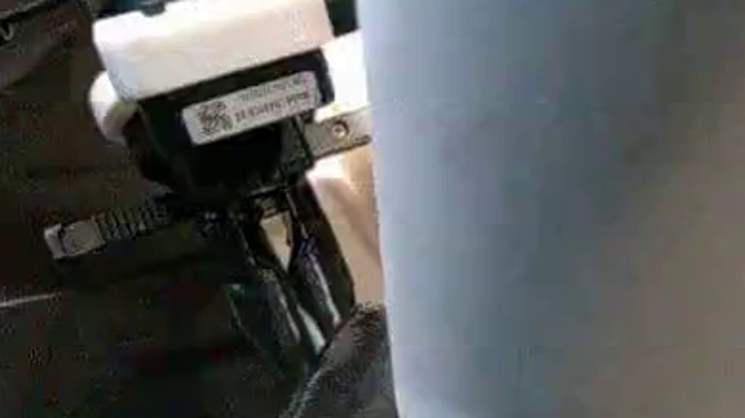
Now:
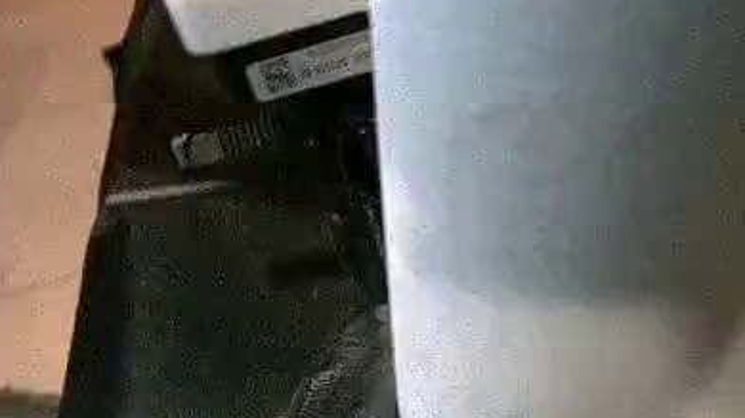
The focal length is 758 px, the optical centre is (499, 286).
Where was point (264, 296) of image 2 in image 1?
[150, 388]
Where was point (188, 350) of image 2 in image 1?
out of view
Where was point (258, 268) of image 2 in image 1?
[138, 361]
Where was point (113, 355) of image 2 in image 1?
out of view
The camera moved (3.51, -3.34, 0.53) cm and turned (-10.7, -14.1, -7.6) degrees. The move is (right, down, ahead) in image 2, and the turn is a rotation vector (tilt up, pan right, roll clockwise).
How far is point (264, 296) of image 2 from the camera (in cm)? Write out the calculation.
Same point in image 1: (150, 388)
Lens distortion: small
With the camera's turn undone = (150, 388) rotated by (10.7, 14.1, 7.6) degrees = (357, 212)
Shift in x = 357 − 264 = 93 px
Pixels from centre = 357 − 499 = -142 px
Depth = (focal length × move right − pixels from centre × move ahead) ÷ shift = (758 × 3.51 − (-142) × 0.53) ÷ 93 = (2660.58 − (-75.26)) ÷ 93 = 2735.84 ÷ 93 = 29.4 cm
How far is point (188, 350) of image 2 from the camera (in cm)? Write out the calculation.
Same point in image 1: out of view, so can't triangulate
Estimated depth ≈ 28.7 cm
